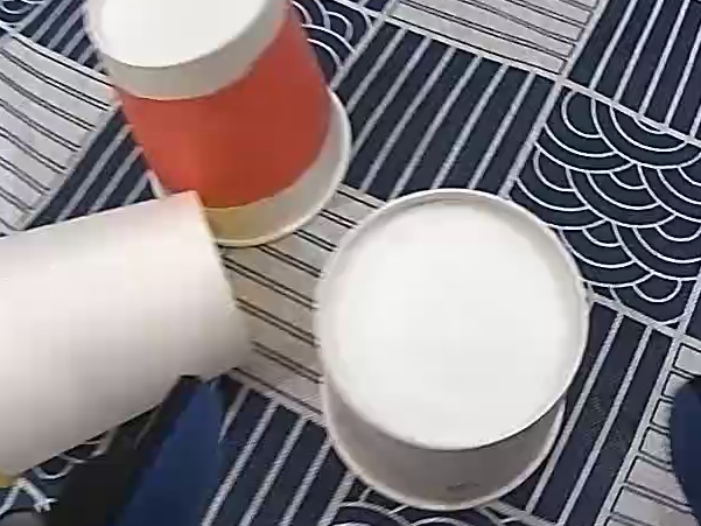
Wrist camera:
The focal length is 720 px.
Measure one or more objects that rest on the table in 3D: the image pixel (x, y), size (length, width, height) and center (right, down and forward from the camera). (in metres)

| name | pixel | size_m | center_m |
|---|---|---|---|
| white paper cup | [451, 325] | [0.059, 0.051, 0.087] | [0.024, 0.030, 0.174] |

